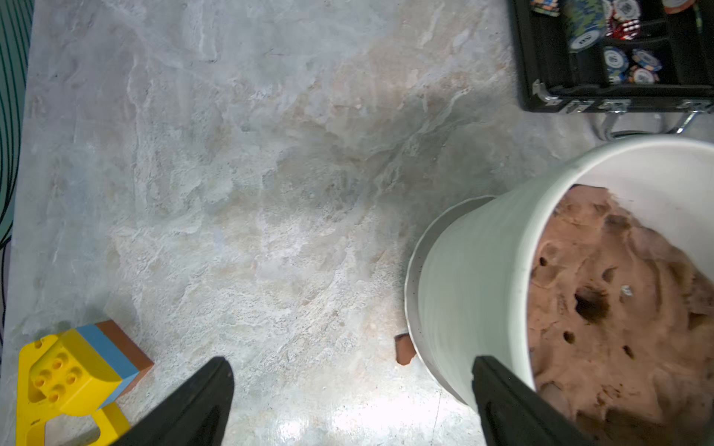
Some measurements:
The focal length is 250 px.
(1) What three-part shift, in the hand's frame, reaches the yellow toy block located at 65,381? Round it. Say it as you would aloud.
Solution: left: twenty-three centimetres; down: ten centimetres; forward: six centimetres
